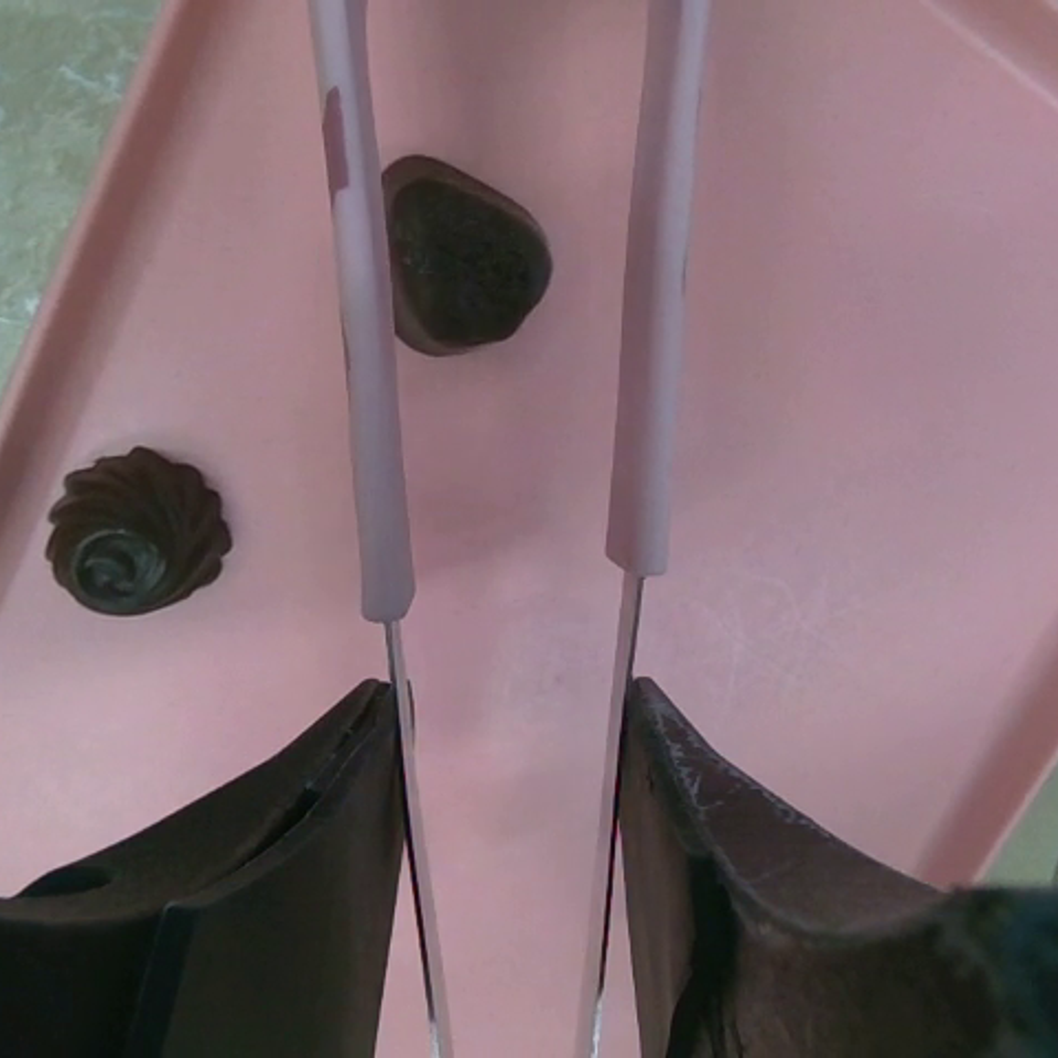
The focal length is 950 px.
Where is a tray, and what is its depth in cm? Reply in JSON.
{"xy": [1006, 258], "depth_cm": 18.9}
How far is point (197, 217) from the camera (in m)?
0.156
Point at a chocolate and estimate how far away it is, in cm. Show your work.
Location: (137, 549)
Edge pixels: (109, 456), (160, 606)
Size in pixels = √((160 - 109)² + (606 - 456)²) = 158 px
Physical size ≈ 2.7 cm
Distance = focal length × physical size / size in pixels = 950 × 2.7 / 158 = 16.2 cm
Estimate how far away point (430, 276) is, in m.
0.153
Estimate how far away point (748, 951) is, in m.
0.053
